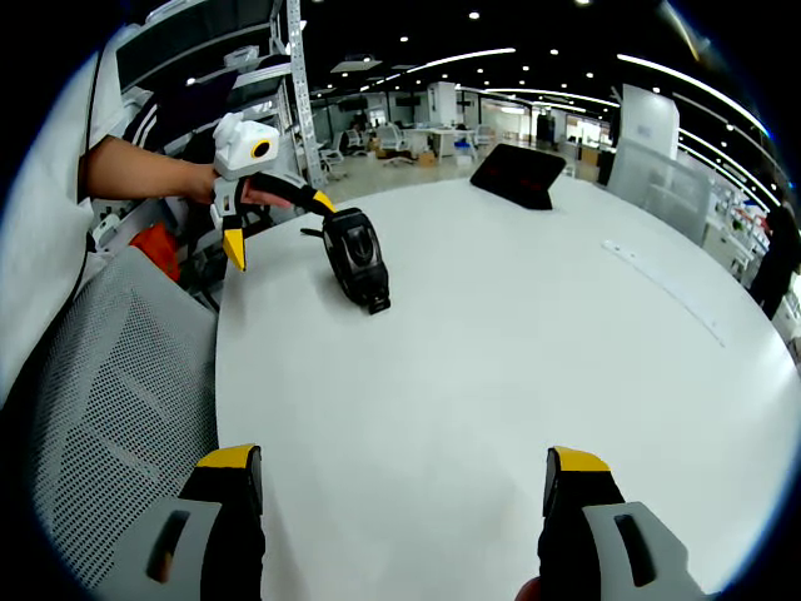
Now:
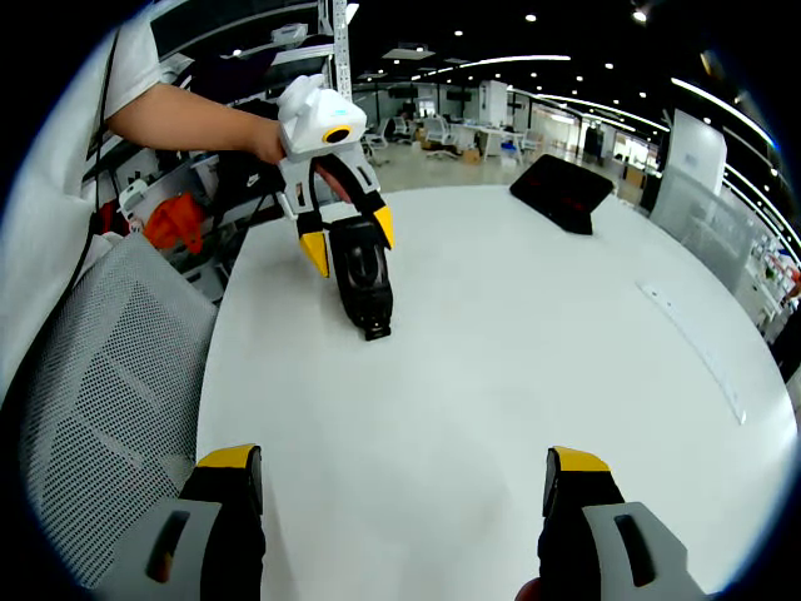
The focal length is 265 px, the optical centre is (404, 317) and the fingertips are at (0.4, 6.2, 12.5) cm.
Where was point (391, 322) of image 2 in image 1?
[390, 295]
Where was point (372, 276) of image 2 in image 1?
[369, 255]
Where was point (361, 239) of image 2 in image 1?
[353, 225]
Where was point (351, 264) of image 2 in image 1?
[349, 246]
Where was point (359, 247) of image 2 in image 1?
[356, 229]
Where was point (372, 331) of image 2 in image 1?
[374, 304]
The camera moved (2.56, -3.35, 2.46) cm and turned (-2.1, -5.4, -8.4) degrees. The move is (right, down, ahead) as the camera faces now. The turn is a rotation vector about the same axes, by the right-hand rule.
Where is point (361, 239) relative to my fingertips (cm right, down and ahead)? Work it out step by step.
In image 1: (353, 225)
Lens distortion: small
With the camera's turn undone = (353, 225) rotated by (2.1, 5.4, 8.4) degrees = (393, 210)
Parallax in x = 393 - 361 = 32 px
Pixels from centre = 393 - 404 = -11 px
Depth = (focal length · move right - pixels from centre · move ahead) / parallax = (265 · 2.56 - (-11) · 2.46) / 32 = (678.4 - (-27.06)) / 32 = 705.46 / 32 = 22.0 cm
Right of the camera ≈ -3.7 cm
Down from the camera ≈ -6.8 cm
From the fingertips = (right, down, depth) - fingertips = (-3.7, -6.8, 22.0) - (0.4, 6.2, 12.5) = (-4.1, -13.0, 9.5) cm
Would the fingertips close on that exact spot? no
